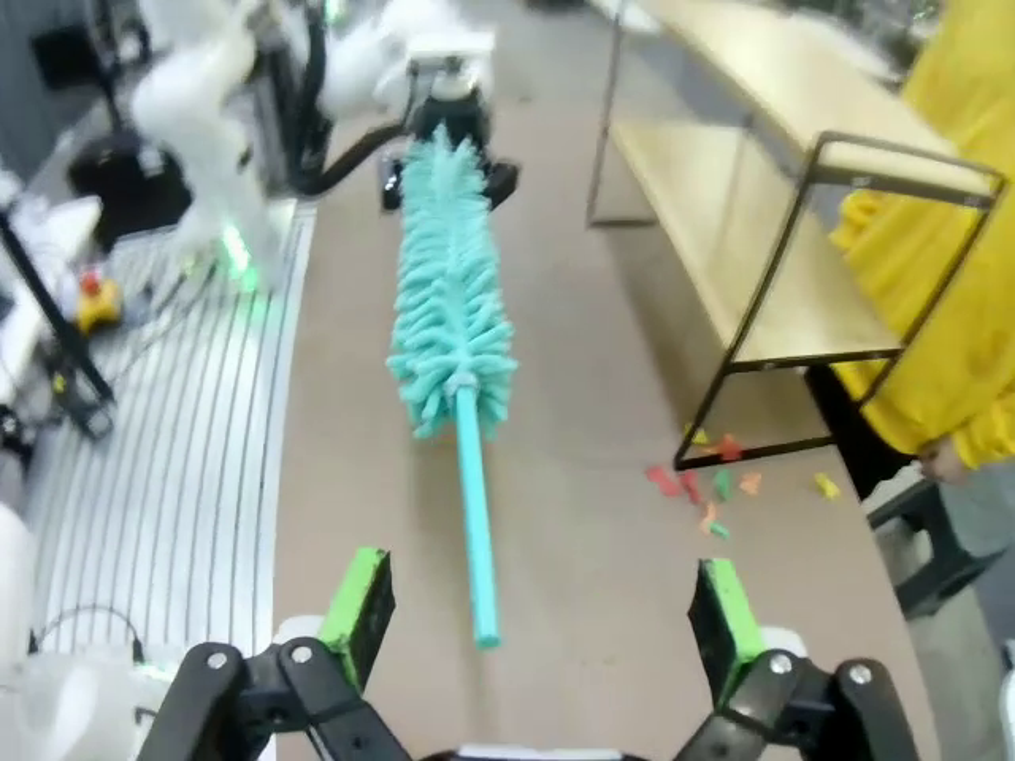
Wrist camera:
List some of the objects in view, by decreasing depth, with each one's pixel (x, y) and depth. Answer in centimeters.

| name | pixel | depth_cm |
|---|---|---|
| gray plastic stool | [950, 568] | 93.8 |
| yellow toy | [99, 303] | 80.6 |
| wooden shelf rack | [730, 202] | 56.1 |
| green paper scrap | [722, 479] | 54.4 |

